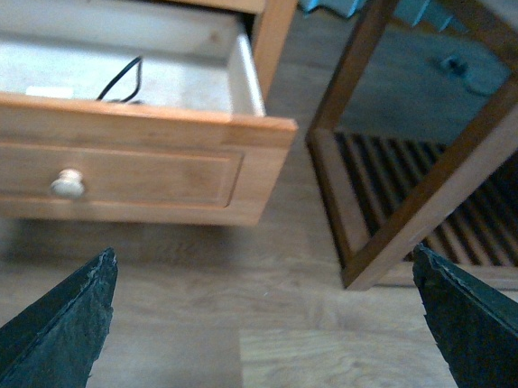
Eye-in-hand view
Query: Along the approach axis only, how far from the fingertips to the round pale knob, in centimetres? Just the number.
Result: 17.0
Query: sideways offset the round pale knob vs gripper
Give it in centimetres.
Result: left: 13.9
